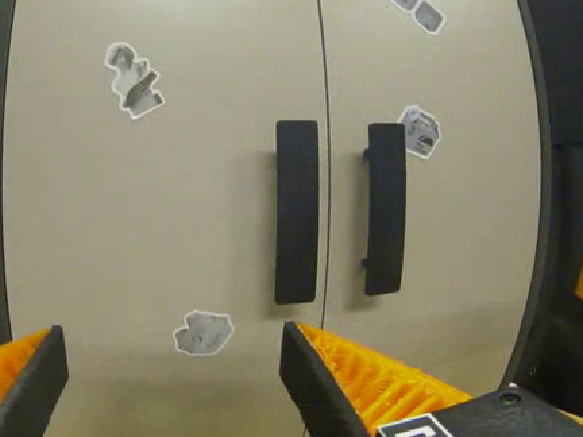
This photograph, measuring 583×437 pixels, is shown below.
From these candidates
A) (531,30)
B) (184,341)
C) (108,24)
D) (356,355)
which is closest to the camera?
(356,355)

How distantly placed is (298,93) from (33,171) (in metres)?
0.20

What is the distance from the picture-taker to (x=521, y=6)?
364mm

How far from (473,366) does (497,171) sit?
0.722ft

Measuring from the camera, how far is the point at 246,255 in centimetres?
31.3

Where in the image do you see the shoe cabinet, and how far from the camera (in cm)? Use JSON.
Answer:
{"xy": [162, 220], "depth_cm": 29.2}

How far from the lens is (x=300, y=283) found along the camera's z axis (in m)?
0.30

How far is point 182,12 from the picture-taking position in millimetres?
273

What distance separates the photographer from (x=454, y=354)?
38.9 cm

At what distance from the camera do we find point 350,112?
0.32m

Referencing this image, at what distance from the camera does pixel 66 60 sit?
0.25 m

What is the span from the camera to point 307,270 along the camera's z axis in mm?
296

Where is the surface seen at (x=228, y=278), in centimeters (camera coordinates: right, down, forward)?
(-4.4, 5.1, 31.3)

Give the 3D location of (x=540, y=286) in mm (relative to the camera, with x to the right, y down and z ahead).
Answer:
(273, 94, 410)

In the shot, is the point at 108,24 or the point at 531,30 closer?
the point at 108,24

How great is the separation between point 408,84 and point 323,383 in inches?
11.41

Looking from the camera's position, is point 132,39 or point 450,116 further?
point 450,116

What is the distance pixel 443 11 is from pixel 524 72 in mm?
114
